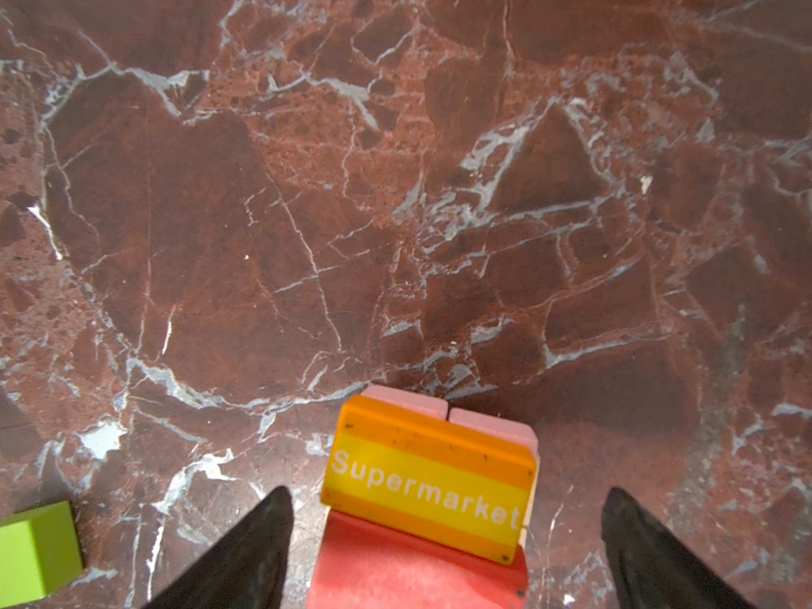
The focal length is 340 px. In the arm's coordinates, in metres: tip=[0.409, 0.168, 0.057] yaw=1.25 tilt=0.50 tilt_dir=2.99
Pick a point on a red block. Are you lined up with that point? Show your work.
Red block: at (380, 567)
Going straight down, the gripper lands at: (440, 500)
Gap right in the picture ≈ -0.017 m
Gap up in the picture ≈ -0.018 m
Picture right, in the arm's axes = (cos(yaw), sin(yaw)) = (cos(1.25), sin(1.25)) = (0.315, 0.949)
Picture up, in the arm's axes = (-sin(yaw), cos(yaw)) = (-0.949, 0.315)
Move = gap right × picture right + gap up × picture up = -0.017 × (0.315, 0.949) + (-0.018) × (-0.949, 0.315) = (0.012, -0.022) m
Target = tip + move = (0.409, 0.168) + (0.012, -0.022) = (0.421, 0.146) m
Length of the move = √(0.012² + (-0.022)²) = 0.025 m
Lined up (within 0.02 m)? 0.025 ≥ 0.02, so no
